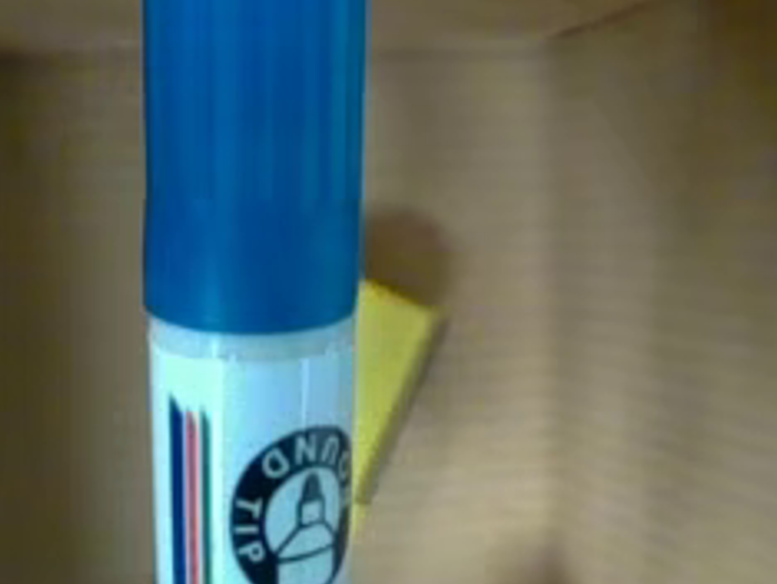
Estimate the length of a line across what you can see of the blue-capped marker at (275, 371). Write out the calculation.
Actual span ≈ 1.3 cm
Endpoints: (154, 371), (350, 371)
Apparent span = 350 - 154 = 196 px
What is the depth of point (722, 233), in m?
0.148
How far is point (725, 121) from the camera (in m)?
0.146
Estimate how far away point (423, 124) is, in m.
0.186
